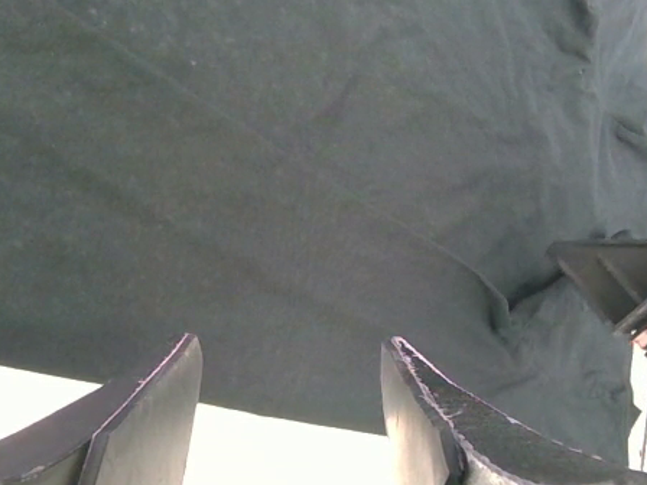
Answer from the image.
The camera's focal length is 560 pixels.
Query: How far from the camera would you say pixel (31,224) is? Answer in inches.
Result: Around 8.4 inches
Query: How far back from the lens is pixel (423,402)? Answer in inches.
Result: Around 3.8 inches
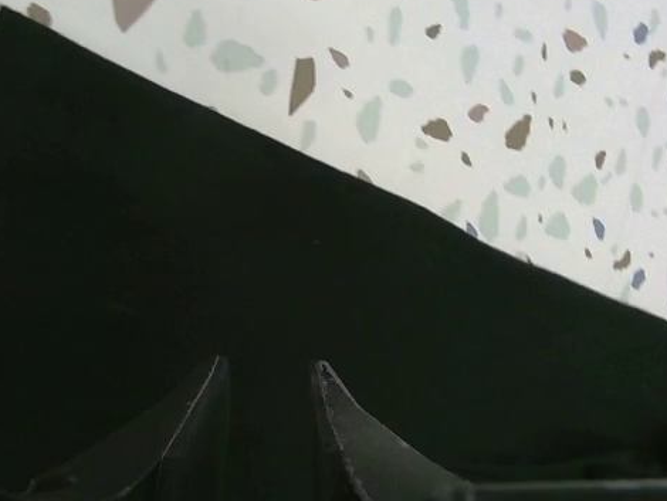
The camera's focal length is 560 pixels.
Query: How far from the camera would you say pixel (210,433) is? Answer in inches.
Result: Around 4.6 inches
Query: How far back from the lens is pixel (14,305)? Answer in inches.
Result: Around 7.3 inches
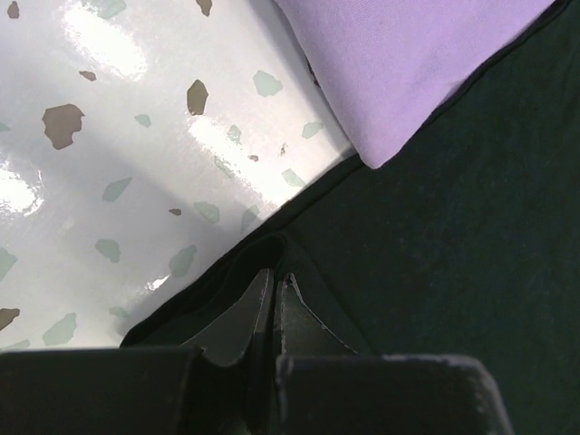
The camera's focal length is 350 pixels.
Query: How far from the camera would you say pixel (160,255) is? Answer in inches.
Result: Around 6.2 inches
Query: How far back from the lens is pixel (58,260)? Answer in inches.
Result: Around 5.6 inches
